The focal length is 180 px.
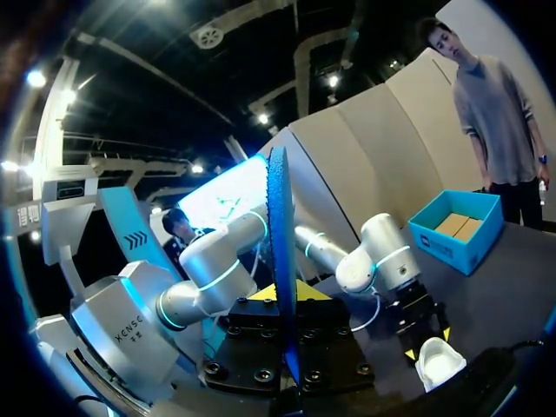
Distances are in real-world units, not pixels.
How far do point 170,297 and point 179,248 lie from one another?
246.6 centimetres

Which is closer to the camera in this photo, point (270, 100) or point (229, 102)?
point (229, 102)

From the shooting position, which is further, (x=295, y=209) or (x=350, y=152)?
(x=295, y=209)

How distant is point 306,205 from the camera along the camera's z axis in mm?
2054

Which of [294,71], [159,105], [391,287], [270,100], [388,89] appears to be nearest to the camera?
[391,287]

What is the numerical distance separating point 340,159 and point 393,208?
0.91 metres

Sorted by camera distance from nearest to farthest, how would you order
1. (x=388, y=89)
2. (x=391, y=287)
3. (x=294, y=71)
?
(x=391, y=287)
(x=388, y=89)
(x=294, y=71)

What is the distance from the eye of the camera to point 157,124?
8.386 ft

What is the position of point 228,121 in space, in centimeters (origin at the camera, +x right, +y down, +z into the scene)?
(-146.1, -217.4, 373.2)

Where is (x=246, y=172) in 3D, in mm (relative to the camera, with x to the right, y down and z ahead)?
(-461, -432, 1848)

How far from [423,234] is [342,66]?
4.69 metres

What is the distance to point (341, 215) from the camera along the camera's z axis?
1.90 m

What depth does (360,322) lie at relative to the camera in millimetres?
539

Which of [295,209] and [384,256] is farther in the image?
[295,209]

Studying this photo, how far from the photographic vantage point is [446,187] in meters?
1.80

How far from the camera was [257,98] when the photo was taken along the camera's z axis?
3573 millimetres

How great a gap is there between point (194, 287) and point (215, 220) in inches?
58.75

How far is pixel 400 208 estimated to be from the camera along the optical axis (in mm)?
2010

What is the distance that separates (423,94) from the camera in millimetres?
1347

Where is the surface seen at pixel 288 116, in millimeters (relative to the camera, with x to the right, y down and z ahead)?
(-34, -2381, 4057)

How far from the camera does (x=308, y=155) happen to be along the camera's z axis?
5.887 feet

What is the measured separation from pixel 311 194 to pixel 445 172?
185.3cm

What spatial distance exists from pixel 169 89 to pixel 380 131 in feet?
11.25
